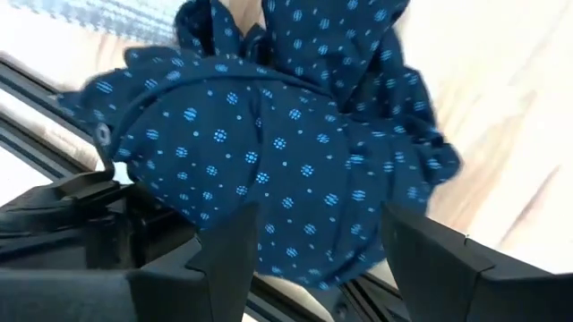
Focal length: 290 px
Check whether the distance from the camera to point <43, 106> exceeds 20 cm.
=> Yes
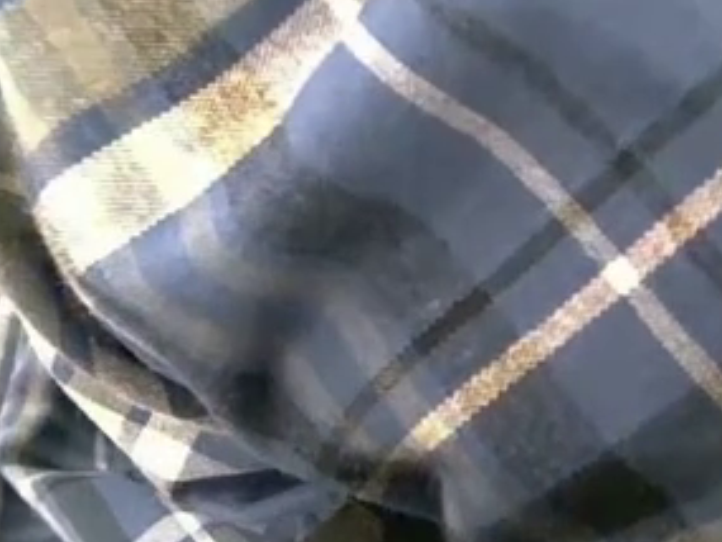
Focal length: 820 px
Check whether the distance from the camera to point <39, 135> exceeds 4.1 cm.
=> Yes
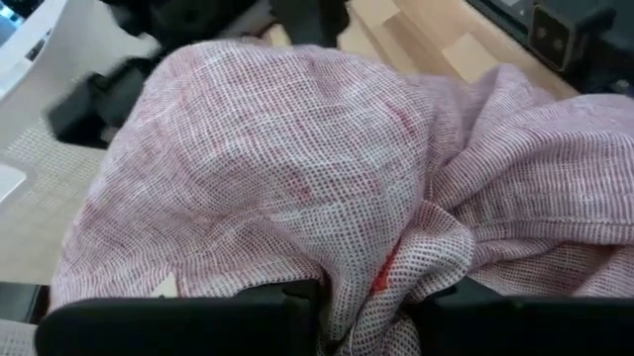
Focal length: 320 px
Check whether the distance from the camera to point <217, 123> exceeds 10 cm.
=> No
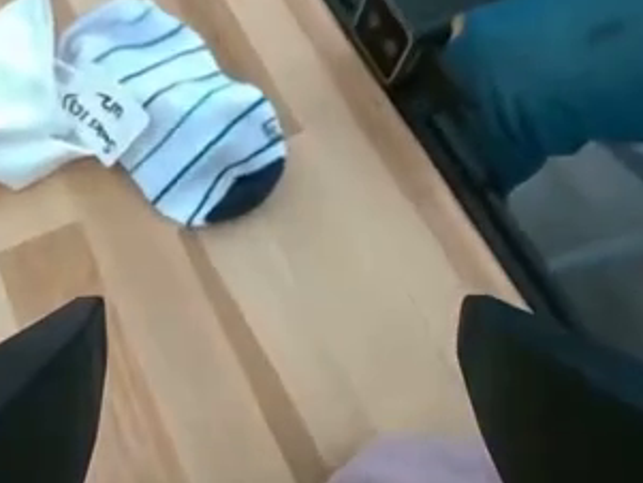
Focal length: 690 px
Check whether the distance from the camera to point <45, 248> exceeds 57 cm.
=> No
